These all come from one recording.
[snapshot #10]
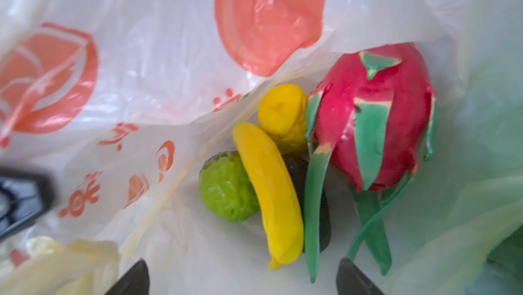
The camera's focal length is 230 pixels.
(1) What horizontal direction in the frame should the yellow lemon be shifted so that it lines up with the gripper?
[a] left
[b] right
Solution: a
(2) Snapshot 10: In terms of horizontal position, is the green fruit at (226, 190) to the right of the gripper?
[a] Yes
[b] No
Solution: b
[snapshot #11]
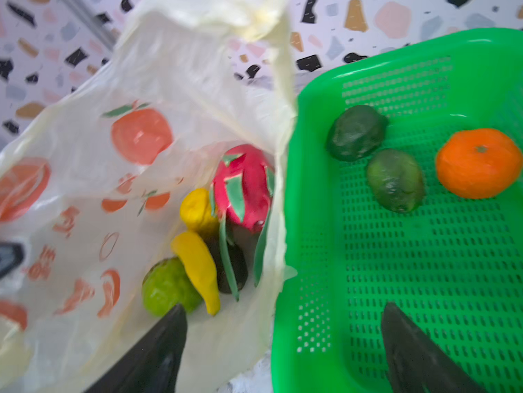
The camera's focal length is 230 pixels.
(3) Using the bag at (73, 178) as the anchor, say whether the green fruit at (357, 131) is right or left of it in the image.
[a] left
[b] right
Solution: b
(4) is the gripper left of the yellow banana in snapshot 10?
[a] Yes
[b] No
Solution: a
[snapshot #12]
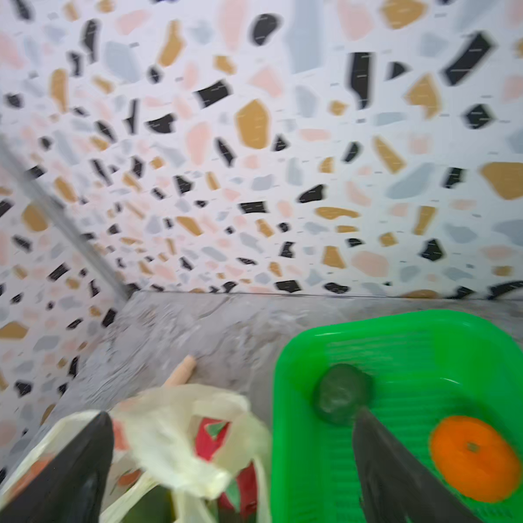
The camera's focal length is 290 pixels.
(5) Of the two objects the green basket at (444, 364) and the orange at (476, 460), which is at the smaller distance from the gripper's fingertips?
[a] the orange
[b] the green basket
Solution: a
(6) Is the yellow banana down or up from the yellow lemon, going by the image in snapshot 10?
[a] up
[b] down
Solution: b
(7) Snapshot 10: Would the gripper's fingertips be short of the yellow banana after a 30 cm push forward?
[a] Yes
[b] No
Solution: b
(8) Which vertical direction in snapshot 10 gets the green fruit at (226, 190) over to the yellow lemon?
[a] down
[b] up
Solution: b
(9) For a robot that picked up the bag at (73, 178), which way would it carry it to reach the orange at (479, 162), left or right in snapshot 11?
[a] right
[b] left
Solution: a
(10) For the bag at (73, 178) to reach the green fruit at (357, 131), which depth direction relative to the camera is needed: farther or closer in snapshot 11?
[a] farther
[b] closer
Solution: a
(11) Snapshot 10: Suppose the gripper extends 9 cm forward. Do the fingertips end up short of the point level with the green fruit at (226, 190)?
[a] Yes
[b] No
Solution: a
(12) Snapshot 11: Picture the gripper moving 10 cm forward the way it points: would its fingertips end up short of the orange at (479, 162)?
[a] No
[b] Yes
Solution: b
